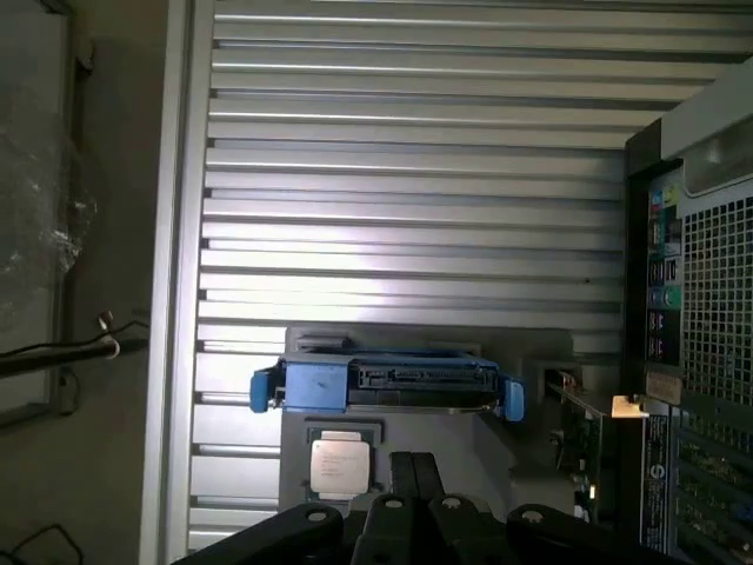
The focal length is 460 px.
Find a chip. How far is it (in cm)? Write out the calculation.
Pixel: (339, 460)
Edge pixels: (311, 468), (370, 470)
Apparent size = √((370 − 311)² + (470 − 468)²) = 59 px
Physical size ≈ 4.2 cm
Distance = focal length × physical size / apparent size = 460 × 4.2 / 59 = 32.7 cm
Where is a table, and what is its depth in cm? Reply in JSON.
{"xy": [411, 175], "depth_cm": 35.8}
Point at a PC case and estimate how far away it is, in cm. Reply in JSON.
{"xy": [706, 293], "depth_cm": 27.3}
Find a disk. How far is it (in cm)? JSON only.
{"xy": [424, 378], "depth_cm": 19.9}
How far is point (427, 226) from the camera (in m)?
0.356
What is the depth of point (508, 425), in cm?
33.3
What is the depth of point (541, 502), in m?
0.206
